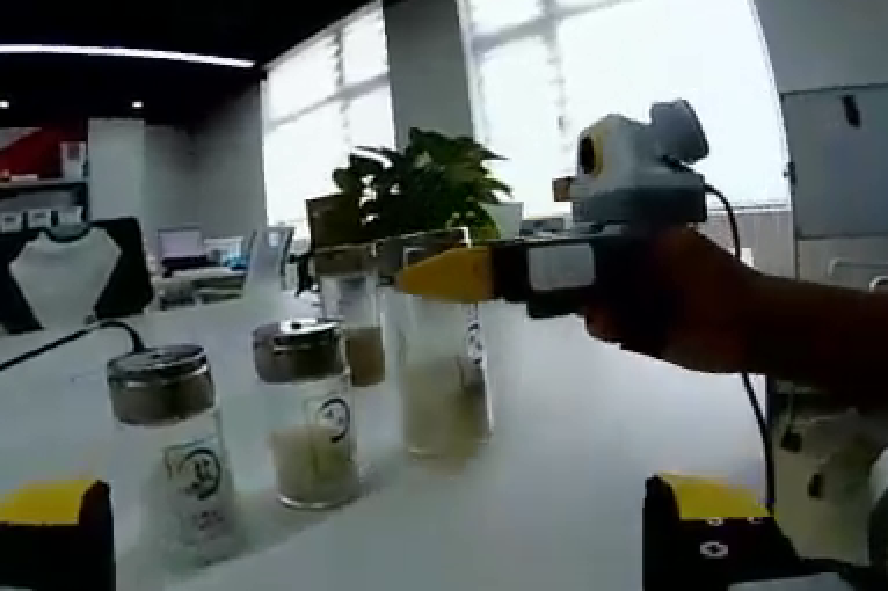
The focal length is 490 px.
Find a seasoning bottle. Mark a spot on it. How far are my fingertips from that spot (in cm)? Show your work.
Where the fingertips would meet: at (371, 460), depth: about 12.4 cm
Seasoning bottle: at (297, 355), depth: about 21.6 cm
Forward = object depth - fingertip depth = 21.6 - 12.4 = 9.2 cm
Right of the fingertips: about -3.5 cm
Down from the fingertips: about -1.3 cm
Straight-line distance = sqrt(forward^2 + right^2 + down^2) = sqrt(9.2^2 + (-3.5)^2 + (-1.3)^2) = 9.9 cm
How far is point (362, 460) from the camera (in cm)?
27.7
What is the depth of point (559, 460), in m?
0.244
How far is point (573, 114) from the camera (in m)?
2.310
